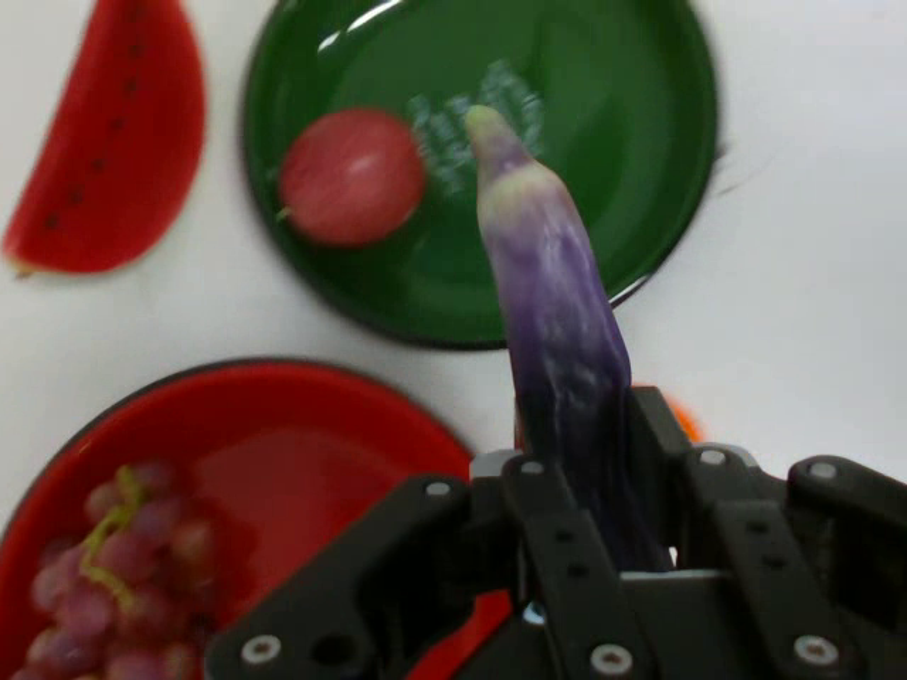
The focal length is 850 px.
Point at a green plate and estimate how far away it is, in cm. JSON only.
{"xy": [624, 170], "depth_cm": 41.1}
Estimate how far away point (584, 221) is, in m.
0.410
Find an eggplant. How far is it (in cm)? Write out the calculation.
Location: (556, 326)
Opposite edges: (509, 350), (618, 328)
Apparent size = √((618 - 509)² + (350 - 328)²) = 111 px
True size ≈ 2.5 cm
Distance from the camera = focal length × true size / apparent size = 850 × 2.5 / 111 = 19.1 cm
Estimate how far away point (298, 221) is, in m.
0.385
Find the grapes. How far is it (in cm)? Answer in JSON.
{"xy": [121, 594], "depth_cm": 34.1}
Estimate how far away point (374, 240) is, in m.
0.398
